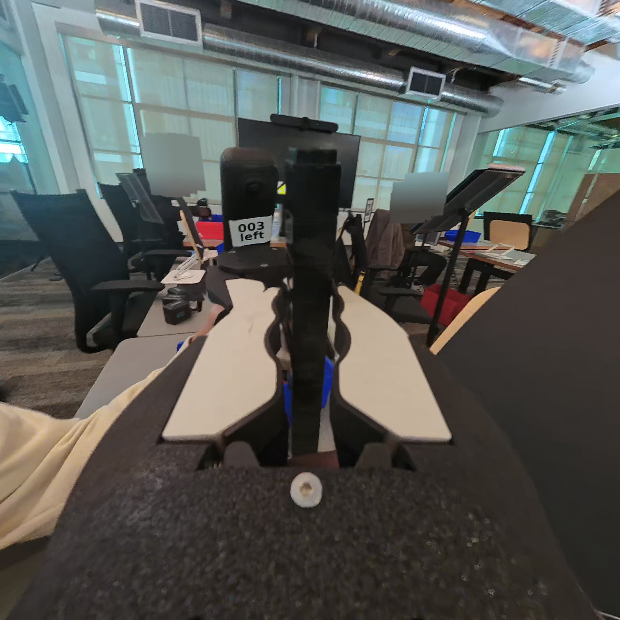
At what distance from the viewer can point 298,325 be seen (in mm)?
132

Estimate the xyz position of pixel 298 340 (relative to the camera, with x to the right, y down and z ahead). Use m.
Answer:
(-0.006, 0.016, 0.137)

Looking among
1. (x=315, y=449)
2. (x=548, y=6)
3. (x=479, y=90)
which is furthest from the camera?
(x=479, y=90)

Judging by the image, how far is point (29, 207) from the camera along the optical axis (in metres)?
0.925

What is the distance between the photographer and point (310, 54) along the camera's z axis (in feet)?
12.110

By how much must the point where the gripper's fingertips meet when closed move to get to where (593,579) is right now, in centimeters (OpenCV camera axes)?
(23.0, 22.8, 6.8)

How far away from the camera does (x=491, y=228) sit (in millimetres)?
2425

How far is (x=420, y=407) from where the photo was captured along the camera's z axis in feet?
0.227

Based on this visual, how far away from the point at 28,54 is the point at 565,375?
576.7 centimetres

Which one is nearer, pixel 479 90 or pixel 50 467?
pixel 50 467

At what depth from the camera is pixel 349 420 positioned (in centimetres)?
7.0

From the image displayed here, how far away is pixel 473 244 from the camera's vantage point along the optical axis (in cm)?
276.7

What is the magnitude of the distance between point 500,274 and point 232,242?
8.703 ft

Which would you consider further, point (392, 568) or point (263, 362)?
point (263, 362)

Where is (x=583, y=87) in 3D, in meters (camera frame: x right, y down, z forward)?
(3.951, -3.219, 3.755)

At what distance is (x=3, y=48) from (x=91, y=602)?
5.684 meters

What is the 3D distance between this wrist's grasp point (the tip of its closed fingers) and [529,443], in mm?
311

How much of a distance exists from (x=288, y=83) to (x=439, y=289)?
4.275m

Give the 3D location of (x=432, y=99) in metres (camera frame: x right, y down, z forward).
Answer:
(2.124, -3.631, 4.497)

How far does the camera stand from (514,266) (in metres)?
2.009

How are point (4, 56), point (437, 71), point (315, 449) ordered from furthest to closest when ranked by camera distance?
point (437, 71)
point (4, 56)
point (315, 449)

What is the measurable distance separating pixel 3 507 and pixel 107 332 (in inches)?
41.03

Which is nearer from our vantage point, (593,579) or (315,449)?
(315,449)

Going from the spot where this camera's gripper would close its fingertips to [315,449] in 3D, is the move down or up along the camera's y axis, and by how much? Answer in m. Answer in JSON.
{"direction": "down", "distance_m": 0.111}

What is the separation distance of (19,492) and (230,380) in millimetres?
386

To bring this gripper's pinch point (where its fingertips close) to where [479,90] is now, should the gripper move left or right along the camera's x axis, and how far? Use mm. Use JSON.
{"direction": "right", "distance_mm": 3173}

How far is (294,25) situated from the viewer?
12.131 feet
